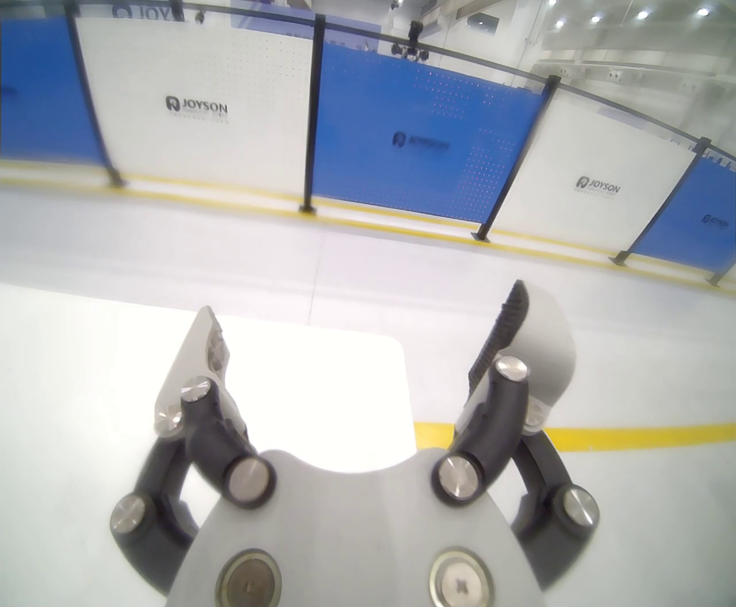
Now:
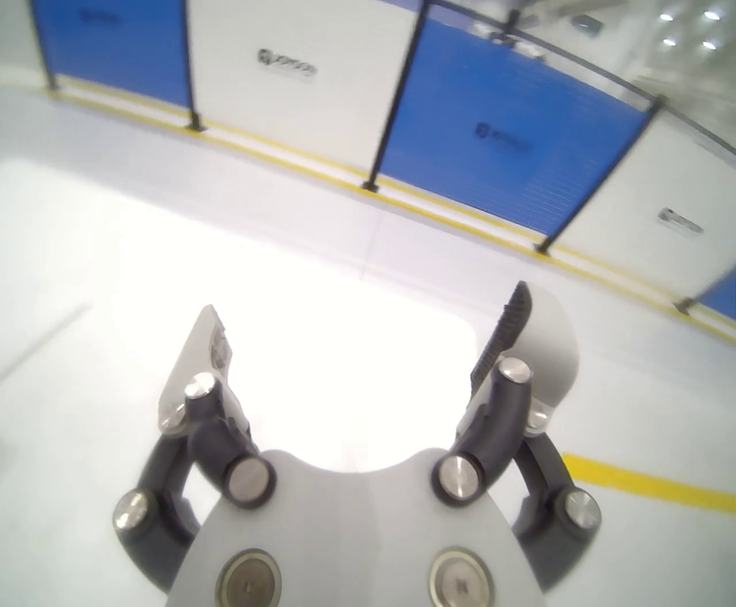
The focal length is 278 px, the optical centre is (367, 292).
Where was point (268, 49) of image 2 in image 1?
[175, 96]
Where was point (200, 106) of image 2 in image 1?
[116, 162]
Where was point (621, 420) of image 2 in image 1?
[587, 381]
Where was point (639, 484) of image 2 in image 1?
[618, 439]
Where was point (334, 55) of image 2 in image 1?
[243, 91]
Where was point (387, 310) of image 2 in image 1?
[311, 344]
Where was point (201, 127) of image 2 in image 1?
[122, 183]
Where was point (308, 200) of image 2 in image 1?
[246, 236]
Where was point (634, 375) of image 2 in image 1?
[589, 335]
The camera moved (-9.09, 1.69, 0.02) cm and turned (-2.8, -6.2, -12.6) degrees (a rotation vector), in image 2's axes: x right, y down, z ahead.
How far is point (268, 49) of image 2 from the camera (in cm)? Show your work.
Same point in image 1: (175, 96)
Lens distortion: too large to triangulate
Estimated depth ≈ 168.1 cm
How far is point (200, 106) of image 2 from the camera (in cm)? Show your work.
Same point in image 1: (116, 162)
Lens distortion: too large to triangulate
Estimated depth ≈ 201.2 cm
